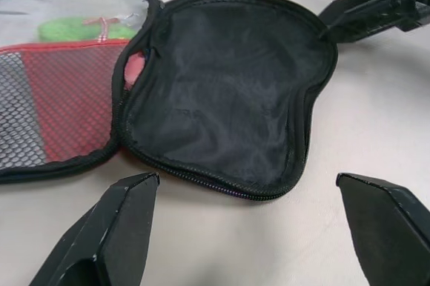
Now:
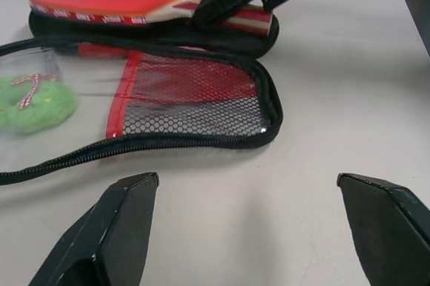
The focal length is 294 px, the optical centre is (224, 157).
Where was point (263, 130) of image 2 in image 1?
moved
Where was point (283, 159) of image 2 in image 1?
[322, 147]
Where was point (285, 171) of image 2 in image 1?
[321, 158]
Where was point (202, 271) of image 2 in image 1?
[230, 218]
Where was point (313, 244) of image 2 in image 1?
[332, 224]
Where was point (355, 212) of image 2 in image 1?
on the gripper
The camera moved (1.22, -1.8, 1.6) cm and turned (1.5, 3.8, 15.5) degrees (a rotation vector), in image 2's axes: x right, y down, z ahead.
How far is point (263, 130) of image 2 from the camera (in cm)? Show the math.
Same point in image 1: it moved, so can't triangulate
Depth by eye ≈ 19.0 cm
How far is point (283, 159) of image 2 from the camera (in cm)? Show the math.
Same point in image 1: (322, 147)
Lens distortion: small
Without the rotation = (322, 147) rotated by (-1.5, -3.8, -15.5) degrees = (296, 132)
Shift in y = 132 − 159 = -27 px
Pixels from centre = 132 − 157 = -25 px
Depth = (focal length × move down − pixels from centre × move ahead) / shift = (294 × (-1.8) − (-25) × 1.6) / (-27) = (-529.2 − (-40)) / (-27) = -489.2 / (-27) = 18.1 cm
